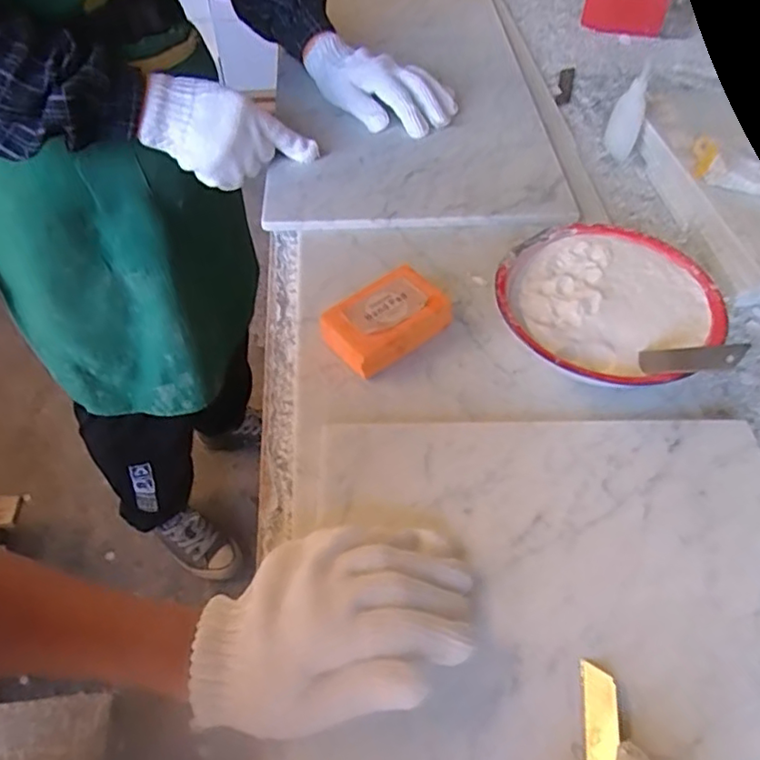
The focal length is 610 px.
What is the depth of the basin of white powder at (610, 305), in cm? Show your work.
Endpoints: (494, 280), (727, 332)
Actual size ≈ 18.9 cm
Size in pixels = sqrt((727 - 494)^2 + (332 - 280)^2) = 239 px
Depth = focal length * actual size / size in pixels = 610 * 18.9 / 239 = 48.2 cm
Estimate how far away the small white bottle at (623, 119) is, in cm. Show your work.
Endpoints: (648, 63), (615, 161)
Actual size ≈ 11.6 cm
Size in pixels = sqrt((648 - 615)^2 + (161 - 63)^2) = 103 px
Depth = focal length * actual size / size in pixels = 610 * 11.6 / 103 = 68.7 cm
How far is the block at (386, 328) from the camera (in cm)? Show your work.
Endpoints: (334, 353), (436, 286)
Actual size ≈ 9.6 cm
Size in pixels = sqrt((436 - 334)^2 + (353 - 286)^2) = 122 px
Depth = focal length * actual size / size in pixels = 610 * 9.6 / 122 = 48.0 cm
